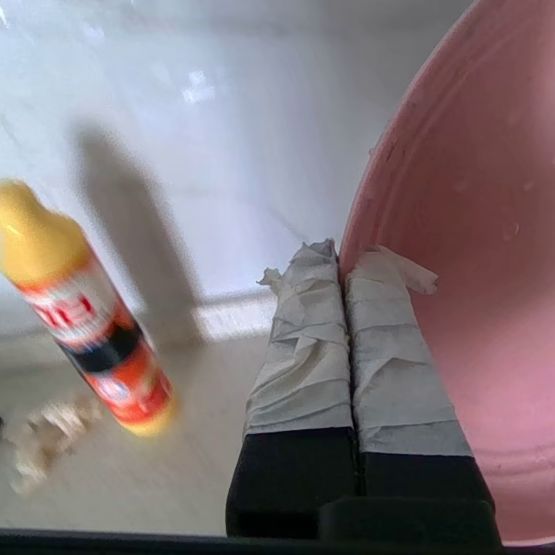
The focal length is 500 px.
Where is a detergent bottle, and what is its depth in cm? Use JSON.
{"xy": [81, 316], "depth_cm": 34.8}
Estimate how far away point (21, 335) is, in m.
0.53
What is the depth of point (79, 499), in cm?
41.0
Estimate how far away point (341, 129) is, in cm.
39.9
